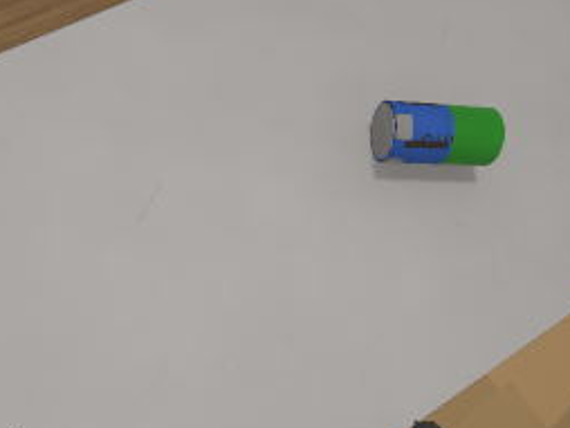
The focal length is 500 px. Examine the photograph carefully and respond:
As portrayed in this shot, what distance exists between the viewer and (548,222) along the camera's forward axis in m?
0.234

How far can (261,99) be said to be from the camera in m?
0.218

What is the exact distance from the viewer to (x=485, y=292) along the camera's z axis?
8.48 inches

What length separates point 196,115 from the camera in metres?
0.208

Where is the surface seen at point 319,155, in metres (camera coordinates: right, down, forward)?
(0.015, -0.025, 0.216)

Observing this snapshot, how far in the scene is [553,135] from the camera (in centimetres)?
25.1

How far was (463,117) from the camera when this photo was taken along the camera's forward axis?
0.208 meters

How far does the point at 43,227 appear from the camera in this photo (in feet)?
0.593

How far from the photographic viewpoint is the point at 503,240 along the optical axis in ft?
0.739
